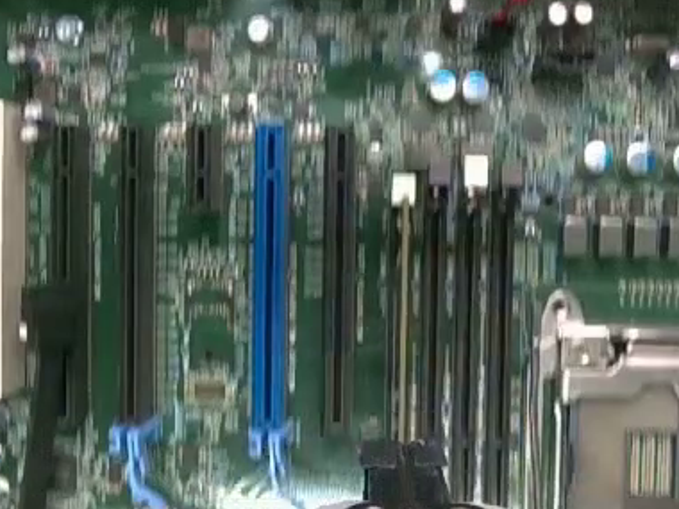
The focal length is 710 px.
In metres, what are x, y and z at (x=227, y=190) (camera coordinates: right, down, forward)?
(-0.034, -0.020, 0.218)

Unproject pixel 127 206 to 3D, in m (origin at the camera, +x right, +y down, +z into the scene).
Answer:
(-0.063, -0.015, 0.214)

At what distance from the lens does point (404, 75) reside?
0.214m

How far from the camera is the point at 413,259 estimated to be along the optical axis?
0.698 feet

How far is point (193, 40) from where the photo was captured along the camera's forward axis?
8.48 inches

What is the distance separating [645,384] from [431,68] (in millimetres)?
116

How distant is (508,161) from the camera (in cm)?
19.5

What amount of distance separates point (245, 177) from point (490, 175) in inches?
2.91

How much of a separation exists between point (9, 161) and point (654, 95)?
0.194 meters

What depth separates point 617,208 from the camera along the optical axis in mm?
210

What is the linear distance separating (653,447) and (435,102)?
0.406 feet

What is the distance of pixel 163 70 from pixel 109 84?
0.057ft

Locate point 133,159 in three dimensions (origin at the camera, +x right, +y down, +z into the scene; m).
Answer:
(-0.062, -0.028, 0.213)

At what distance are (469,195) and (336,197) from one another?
39 mm

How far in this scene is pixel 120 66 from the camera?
0.718 ft

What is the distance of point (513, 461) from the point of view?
0.698ft

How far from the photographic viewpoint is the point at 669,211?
0.687 feet

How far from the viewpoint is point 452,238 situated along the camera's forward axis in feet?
0.696
